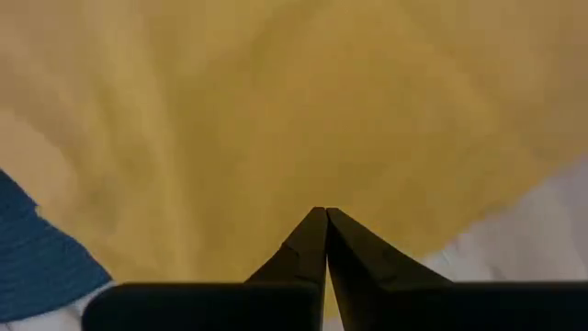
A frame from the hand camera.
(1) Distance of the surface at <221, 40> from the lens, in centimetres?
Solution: Somewhere near 12.7 centimetres.
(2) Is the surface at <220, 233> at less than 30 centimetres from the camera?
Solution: yes
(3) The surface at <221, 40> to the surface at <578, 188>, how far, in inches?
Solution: Just about 6.2 inches.
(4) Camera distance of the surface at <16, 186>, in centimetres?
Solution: I'd say 14.9 centimetres.
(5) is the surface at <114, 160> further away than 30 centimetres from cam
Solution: no
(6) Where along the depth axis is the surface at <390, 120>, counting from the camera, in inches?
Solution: That's 4.8 inches.
